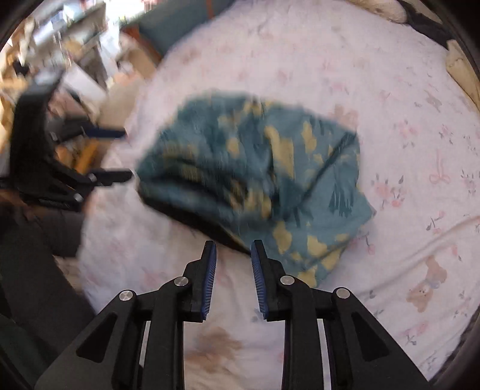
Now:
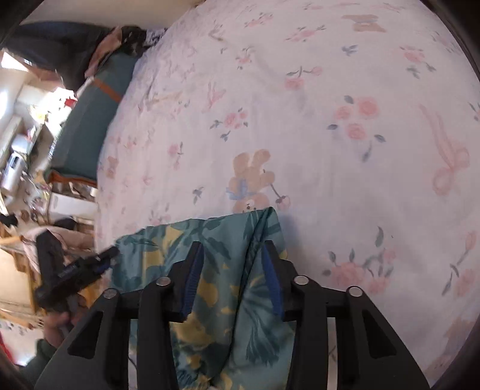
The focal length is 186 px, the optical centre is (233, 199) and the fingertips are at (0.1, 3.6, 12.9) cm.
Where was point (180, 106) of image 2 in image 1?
[295, 53]
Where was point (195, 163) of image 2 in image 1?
[302, 90]
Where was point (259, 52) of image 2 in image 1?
[370, 67]
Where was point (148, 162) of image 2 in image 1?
[246, 69]
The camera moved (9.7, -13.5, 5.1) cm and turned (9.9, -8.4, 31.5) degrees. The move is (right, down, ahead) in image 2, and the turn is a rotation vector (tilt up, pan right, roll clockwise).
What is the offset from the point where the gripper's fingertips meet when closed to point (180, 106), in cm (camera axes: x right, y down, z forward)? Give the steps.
Match in image 1: (295, 53)
Lens distortion: noticeable, but triangulation still works here
Corrected for the turn = (295, 53) rotated by (-9.9, 8.4, -31.5) degrees = (245, 79)
Disparity in x = 245 - 180 = 65 px
Pixels from centre = 245 - 233 = 12 px
Depth = (focal length * move right - pixels from centre * move ahead) / disparity = (186 * 9.7 - 12 * 5.1) / 65 = (1804.2 - 61.2) / 65 = 1743 / 65 = 26.8 cm
Right of the camera ~ -8.7 cm
Down from the camera ~ -15.4 cm
From the fingertips = (right, down, depth) - fingertips = (-8.7, -15.4, 26.8) - (0.1, 3.6, 12.9) = (-8.8, -19.0, 13.9) cm
If I closed now, would that point be between the fingertips? no
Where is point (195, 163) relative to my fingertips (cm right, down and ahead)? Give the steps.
Match in image 1: (302, 90)
Lens distortion: noticeable, but triangulation still works here
Corrected for the turn = (302, 90) rotated by (-9.9, 8.4, -31.5) degrees = (268, 100)
Disparity in x = 268 - 195 = 73 px
Pixels from centre = 268 - 233 = 35 px
Depth = (focal length * move right - pixels from centre * move ahead) / disparity = (186 * 9.7 - 35 * 5.1) / 73 = (1804.2 - 178.5) / 73 = 1625.7 / 73 = 22.3 cm
Right of the camera ~ -4.7 cm
Down from the camera ~ -4.5 cm
From the fingertips = (right, down, depth) - fingertips = (-4.7, -4.5, 22.3) - (0.1, 3.6, 12.9) = (-4.8, -8.1, 9.4) cm
If I closed now, would that point be between the fingertips? no
